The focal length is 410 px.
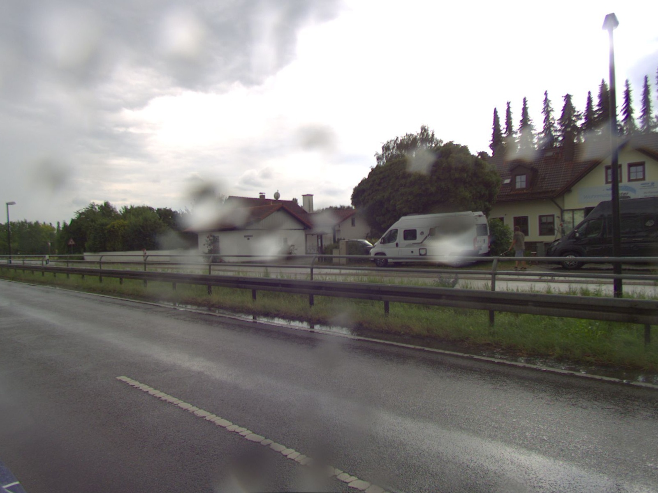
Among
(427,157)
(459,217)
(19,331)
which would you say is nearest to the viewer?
(19,331)

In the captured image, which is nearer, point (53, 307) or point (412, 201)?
point (53, 307)

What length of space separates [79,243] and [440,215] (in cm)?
4901

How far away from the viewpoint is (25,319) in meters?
8.71

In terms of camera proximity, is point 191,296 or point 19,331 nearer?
point 19,331

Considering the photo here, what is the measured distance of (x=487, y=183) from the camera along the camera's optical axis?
79.6 ft

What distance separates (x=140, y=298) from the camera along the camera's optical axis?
41.2 ft

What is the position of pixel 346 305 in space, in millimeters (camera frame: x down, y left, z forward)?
(1333, -396, 9544)

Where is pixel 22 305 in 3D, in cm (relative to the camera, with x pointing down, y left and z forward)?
(164, 867, 1110)

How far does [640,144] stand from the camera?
25538mm

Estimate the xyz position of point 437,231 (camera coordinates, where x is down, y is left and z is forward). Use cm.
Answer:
(-70, -519, 2012)

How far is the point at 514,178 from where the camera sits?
101 feet

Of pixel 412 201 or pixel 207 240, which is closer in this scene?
pixel 412 201

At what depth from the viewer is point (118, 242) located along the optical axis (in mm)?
39791

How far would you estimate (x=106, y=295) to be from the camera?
47.4ft

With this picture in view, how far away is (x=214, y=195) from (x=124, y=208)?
15859 mm

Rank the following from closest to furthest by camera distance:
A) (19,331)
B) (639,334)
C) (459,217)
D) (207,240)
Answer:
(639,334), (19,331), (459,217), (207,240)

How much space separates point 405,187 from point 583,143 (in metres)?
17.1

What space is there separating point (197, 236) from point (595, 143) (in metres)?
32.6

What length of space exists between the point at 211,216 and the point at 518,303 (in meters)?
39.1

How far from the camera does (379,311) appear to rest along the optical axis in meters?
8.50

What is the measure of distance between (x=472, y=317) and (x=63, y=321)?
332 inches

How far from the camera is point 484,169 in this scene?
24447 mm
